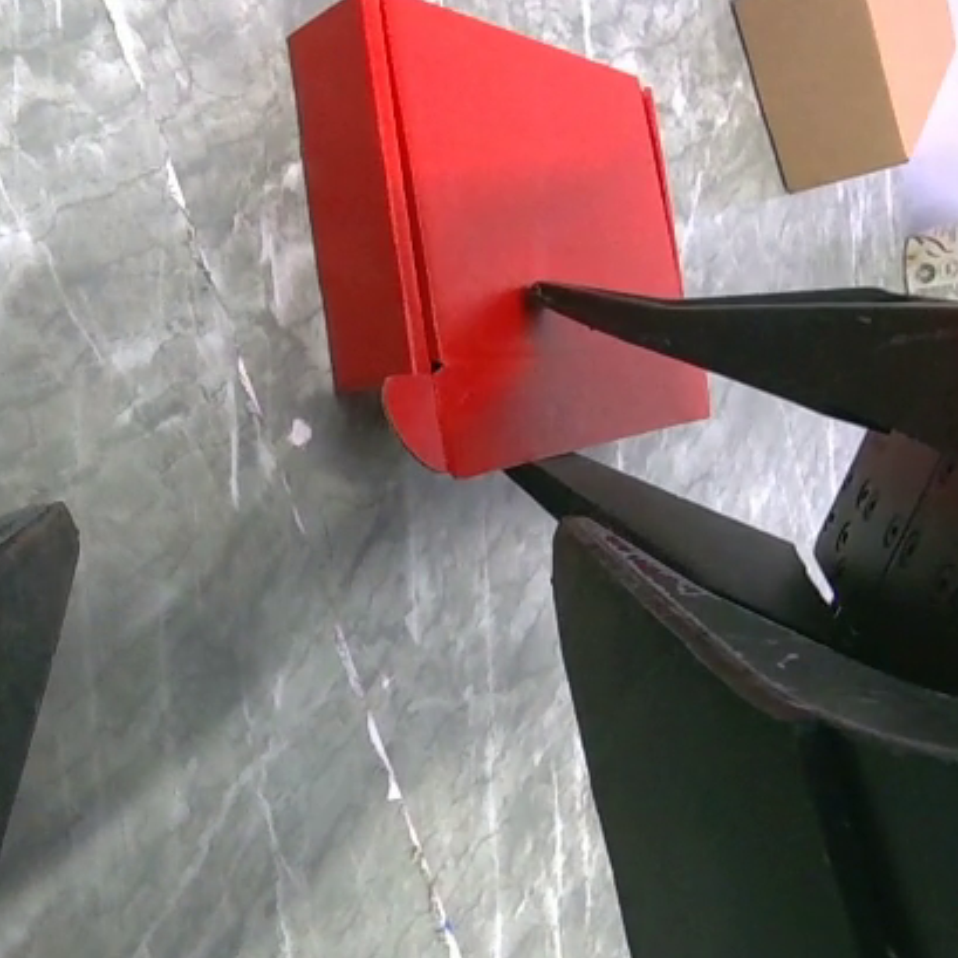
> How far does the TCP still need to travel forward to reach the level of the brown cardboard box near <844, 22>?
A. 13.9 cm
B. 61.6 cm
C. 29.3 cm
C.
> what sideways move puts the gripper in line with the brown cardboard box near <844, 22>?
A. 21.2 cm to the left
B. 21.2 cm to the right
B.
